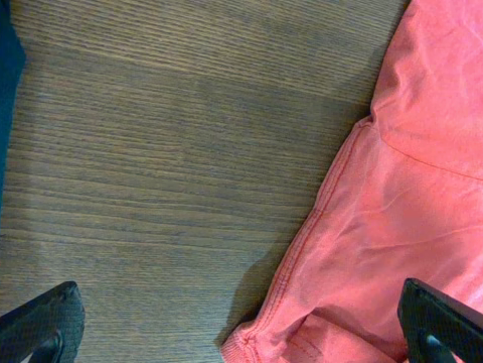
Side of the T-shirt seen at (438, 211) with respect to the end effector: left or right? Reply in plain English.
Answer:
Aligning the TCP with the T-shirt seen at (438, 211) requires a shift to the right.
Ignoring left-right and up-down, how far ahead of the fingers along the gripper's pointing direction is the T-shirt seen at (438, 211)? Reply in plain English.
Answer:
Along the tool axis, the T-shirt seen at (438, 211) sits beyond the tool tip by 0.141 metres.
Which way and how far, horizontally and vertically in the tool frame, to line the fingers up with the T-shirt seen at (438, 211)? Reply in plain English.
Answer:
The sideways and vertical offset from the gripper's axis to the T-shirt seen at (438, 211) is 0.148 metres to the right and 0.056 metres down.
